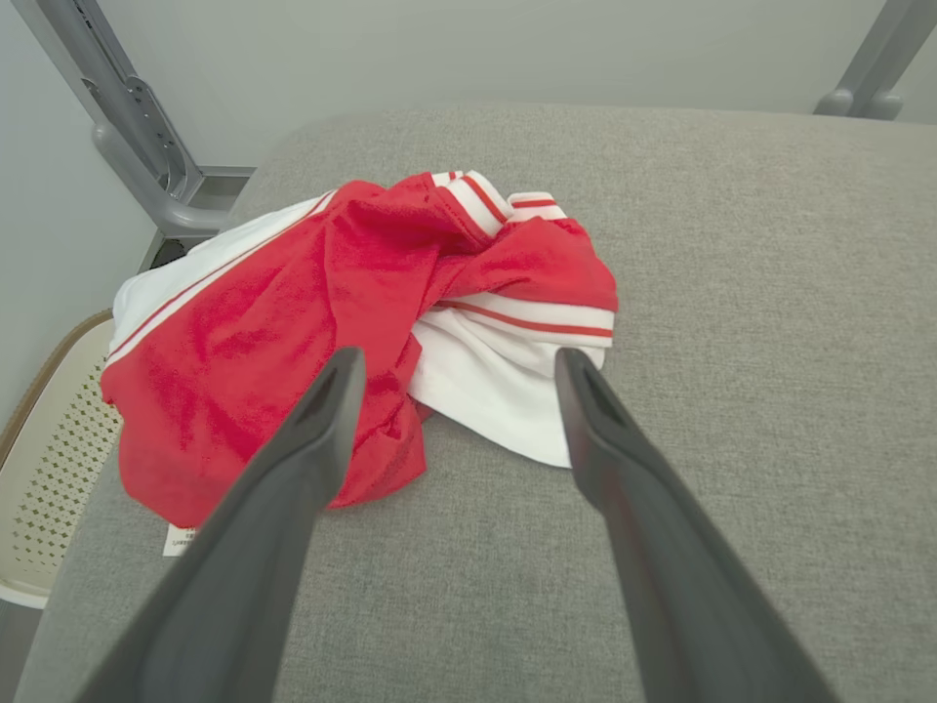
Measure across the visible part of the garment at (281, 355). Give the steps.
Real size ≈ 23.3 cm
Edges: (102, 388), (615, 294)
Size in the image = √((615 - 102)² + (388 - 294)²) = 522 px
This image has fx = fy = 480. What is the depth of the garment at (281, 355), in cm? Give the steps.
Distance = focal length × real size / size in the image = 480 × 23.3 / 522 = 21.4 cm
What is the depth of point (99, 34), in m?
0.606
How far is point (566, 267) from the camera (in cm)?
20.9
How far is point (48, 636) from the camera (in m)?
0.205
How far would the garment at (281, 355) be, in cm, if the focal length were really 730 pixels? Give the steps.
Distance = focal length × real size / size in the image = 730 × 23.3 / 522 = 32.6 cm
